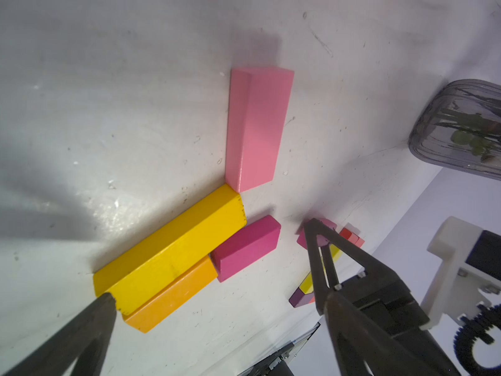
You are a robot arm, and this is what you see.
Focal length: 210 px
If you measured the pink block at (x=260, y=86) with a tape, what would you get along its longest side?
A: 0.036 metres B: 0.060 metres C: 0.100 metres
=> B: 0.060 metres
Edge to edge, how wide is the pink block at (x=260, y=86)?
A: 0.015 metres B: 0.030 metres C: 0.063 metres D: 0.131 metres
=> B: 0.030 metres
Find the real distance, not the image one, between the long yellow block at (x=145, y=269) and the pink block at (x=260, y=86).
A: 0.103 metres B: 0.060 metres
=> A: 0.103 metres
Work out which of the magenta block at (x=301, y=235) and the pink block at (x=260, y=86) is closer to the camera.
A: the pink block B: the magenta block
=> A: the pink block
